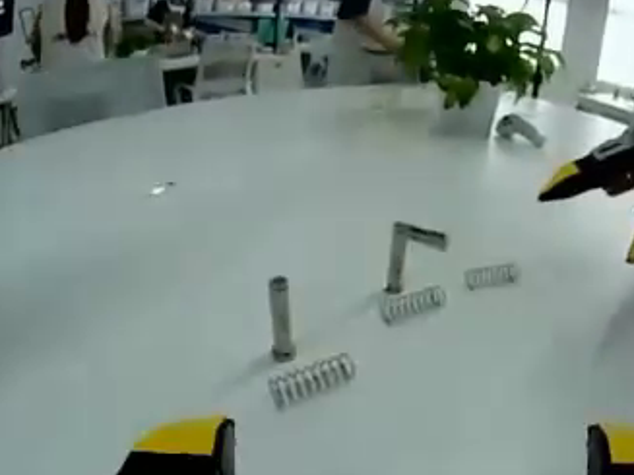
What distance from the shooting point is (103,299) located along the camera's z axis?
1.021 ft

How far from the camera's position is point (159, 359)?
25.6cm

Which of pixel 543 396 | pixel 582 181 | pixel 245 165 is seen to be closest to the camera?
pixel 543 396

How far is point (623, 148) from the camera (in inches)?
11.39

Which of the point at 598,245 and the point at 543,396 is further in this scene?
the point at 598,245

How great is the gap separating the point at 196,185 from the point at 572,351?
1.555 ft

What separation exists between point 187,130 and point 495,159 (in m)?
0.615

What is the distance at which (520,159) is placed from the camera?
683mm

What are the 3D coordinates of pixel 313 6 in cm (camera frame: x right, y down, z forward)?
(-20.8, -300.6, 482.0)

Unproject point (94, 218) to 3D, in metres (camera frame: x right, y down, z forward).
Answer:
(-0.276, -0.022, 0.447)

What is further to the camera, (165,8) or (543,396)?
(165,8)

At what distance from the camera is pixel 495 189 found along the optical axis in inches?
21.34

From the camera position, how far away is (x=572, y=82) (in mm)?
4144

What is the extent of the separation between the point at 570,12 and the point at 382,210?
17.477 feet

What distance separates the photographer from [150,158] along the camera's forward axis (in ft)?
2.126

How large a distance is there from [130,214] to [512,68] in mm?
778

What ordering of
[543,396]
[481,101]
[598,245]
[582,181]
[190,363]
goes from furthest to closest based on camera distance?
[481,101] > [598,245] > [582,181] > [190,363] > [543,396]

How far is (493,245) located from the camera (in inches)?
15.44

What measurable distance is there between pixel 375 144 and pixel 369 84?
0.906 meters

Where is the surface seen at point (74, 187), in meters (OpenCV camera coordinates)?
(-0.373, -0.072, 0.540)

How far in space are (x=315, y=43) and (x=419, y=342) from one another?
468.5 cm

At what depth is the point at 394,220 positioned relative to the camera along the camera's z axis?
44.5 cm

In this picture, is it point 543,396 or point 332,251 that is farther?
point 332,251
